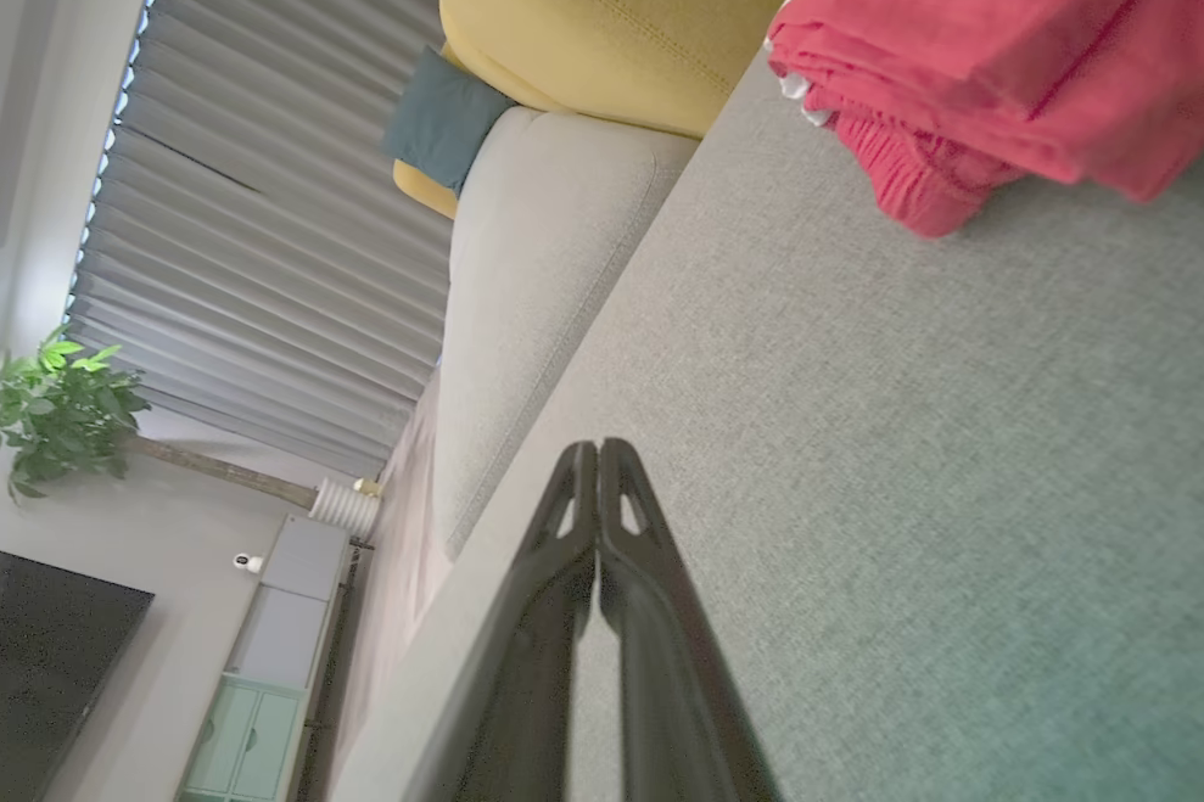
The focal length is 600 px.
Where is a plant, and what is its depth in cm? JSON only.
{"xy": [56, 413], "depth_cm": 290.6}
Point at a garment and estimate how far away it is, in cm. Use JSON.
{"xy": [1030, 59], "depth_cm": 10.1}
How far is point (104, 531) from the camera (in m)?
2.885
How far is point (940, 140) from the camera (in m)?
0.144
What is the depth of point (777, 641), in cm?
16.6
